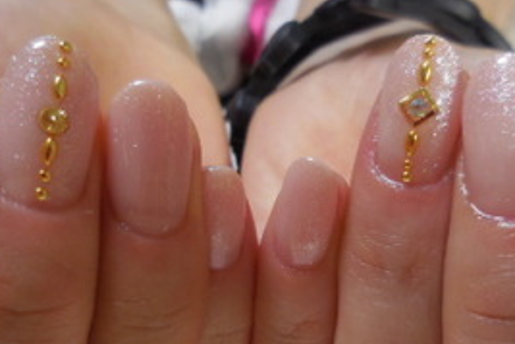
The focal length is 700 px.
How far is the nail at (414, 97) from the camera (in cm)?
9.4
